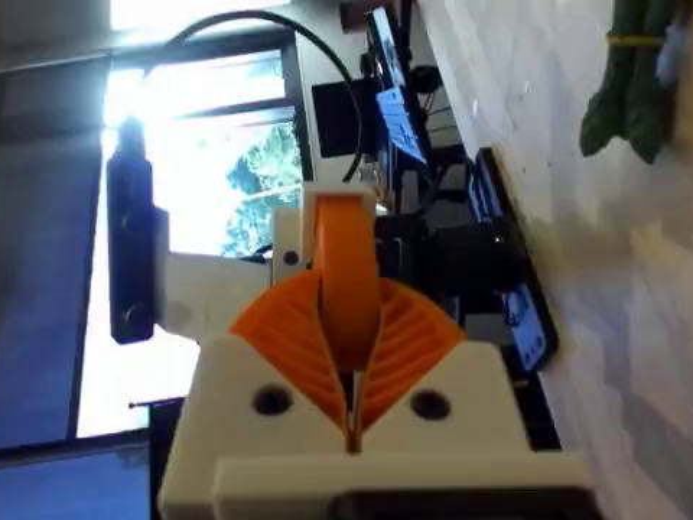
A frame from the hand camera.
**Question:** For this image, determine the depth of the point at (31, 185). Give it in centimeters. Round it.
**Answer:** 206cm

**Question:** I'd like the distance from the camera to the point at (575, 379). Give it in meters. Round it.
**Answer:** 0.37m

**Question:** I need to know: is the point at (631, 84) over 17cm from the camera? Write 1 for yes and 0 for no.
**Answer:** 1

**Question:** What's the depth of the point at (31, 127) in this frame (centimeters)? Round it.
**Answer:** 212cm

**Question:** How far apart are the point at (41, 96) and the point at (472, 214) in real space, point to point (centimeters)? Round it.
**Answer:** 225cm

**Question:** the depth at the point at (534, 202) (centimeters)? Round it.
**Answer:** 39cm

